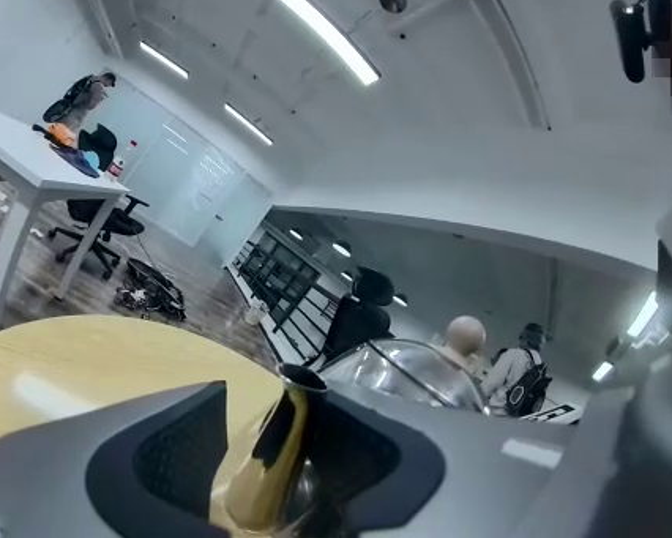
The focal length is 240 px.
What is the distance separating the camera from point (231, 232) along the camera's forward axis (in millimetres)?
5527

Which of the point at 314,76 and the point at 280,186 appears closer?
the point at 314,76

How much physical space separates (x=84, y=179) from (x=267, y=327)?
2.98 metres

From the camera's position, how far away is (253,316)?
3078 mm

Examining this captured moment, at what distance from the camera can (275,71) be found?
3.49 m

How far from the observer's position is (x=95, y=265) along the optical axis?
130.2cm

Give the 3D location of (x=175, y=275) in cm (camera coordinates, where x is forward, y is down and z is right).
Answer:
(263.8, 8.4, -206.7)

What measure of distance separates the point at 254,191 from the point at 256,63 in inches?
117.47

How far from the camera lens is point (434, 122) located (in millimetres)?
2936

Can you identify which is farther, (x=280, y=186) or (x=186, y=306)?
(x=280, y=186)

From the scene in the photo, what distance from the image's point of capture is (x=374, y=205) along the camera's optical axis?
128.18 inches

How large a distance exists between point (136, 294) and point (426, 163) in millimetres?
3441

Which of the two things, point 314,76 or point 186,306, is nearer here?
point 186,306

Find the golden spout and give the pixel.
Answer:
(280, 445)

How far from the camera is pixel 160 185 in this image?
4.20 metres

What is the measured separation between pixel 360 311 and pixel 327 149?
5.10 metres

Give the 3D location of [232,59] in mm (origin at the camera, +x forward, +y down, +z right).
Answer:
(3529, -4258, -1782)

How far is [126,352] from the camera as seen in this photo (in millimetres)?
210
